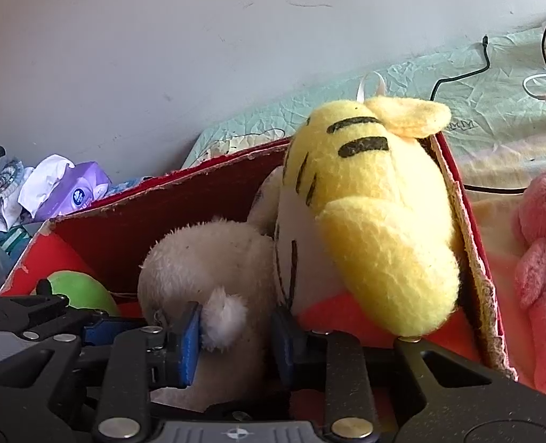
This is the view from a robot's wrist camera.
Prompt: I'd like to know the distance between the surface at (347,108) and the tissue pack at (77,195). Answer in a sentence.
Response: The straight-line distance between the surface at (347,108) and the tissue pack at (77,195) is 578 millimetres.

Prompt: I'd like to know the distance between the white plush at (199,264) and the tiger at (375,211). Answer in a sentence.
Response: The straight-line distance between the white plush at (199,264) and the tiger at (375,211) is 77 millimetres.

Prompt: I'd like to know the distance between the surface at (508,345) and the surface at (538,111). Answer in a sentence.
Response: The straight-line distance between the surface at (508,345) and the surface at (538,111) is 269 millimetres.

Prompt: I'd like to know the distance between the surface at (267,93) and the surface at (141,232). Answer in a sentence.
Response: The straight-line distance between the surface at (267,93) and the surface at (141,232) is 409 millimetres.

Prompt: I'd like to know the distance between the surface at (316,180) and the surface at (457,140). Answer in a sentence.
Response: The straight-line distance between the surface at (316,180) and the surface at (457,140) is 297 millimetres.

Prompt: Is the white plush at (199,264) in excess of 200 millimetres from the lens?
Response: no

